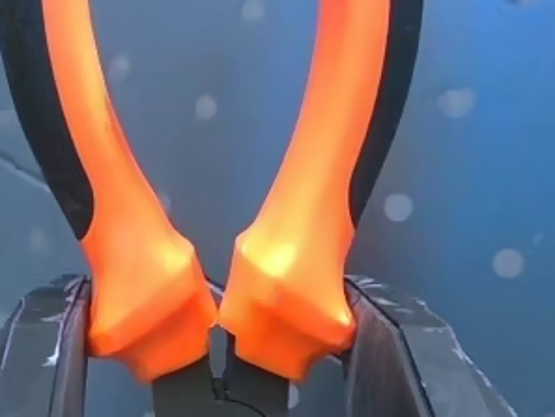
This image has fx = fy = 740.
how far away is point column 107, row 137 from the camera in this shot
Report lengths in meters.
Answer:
About 0.119 m.
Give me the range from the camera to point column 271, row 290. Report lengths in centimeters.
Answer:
Roughly 12.8 cm from the viewpoint.
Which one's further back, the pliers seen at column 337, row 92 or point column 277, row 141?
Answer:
That would be point column 277, row 141.
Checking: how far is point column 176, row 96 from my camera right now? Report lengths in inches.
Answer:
7.2 in.
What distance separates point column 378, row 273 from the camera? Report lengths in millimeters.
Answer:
It's 171 mm away.
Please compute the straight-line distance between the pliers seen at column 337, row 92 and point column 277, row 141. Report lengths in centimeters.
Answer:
I get 5.2 cm.
